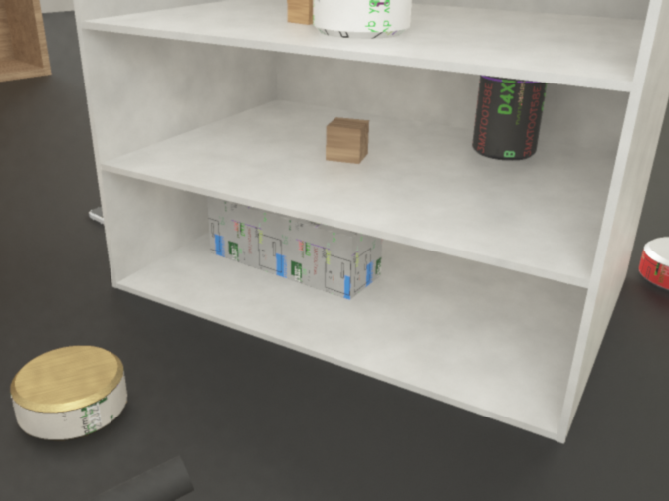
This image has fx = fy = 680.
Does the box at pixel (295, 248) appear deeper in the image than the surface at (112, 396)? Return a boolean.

true

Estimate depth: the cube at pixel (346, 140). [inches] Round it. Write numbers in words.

twenty-six inches

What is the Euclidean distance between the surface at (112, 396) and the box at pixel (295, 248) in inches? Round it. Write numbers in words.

ten inches

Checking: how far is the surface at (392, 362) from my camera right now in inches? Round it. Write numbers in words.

twenty-four inches

